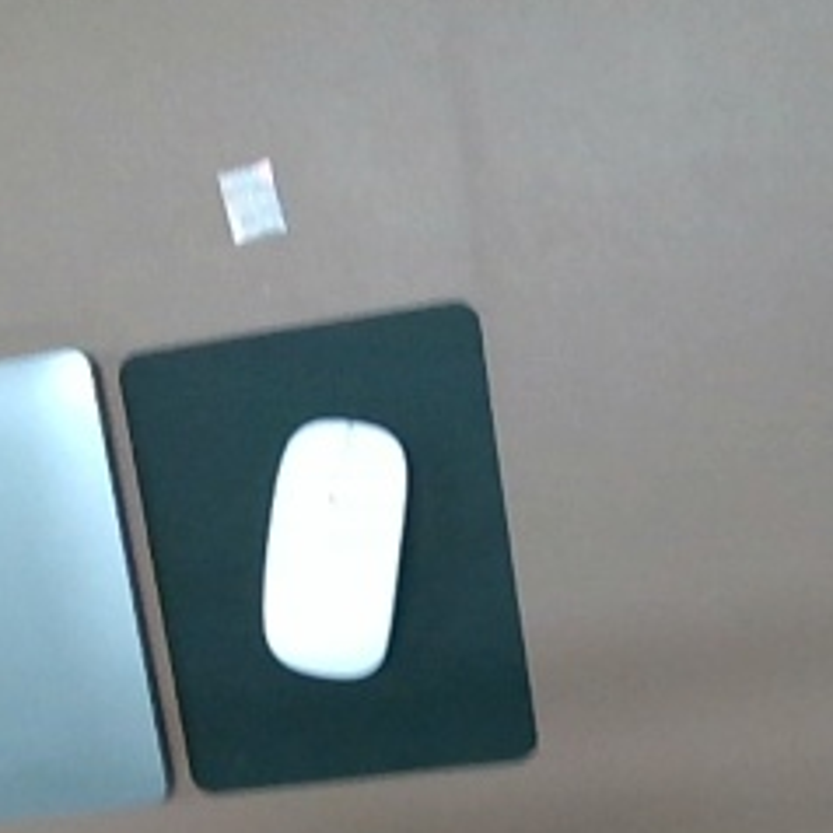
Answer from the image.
* **the mouse physical width:** 2.3 in
* **the small pale scrap z distance from camera:** 23.0 in
* **the mouse end-to-end length:** 4.6 in
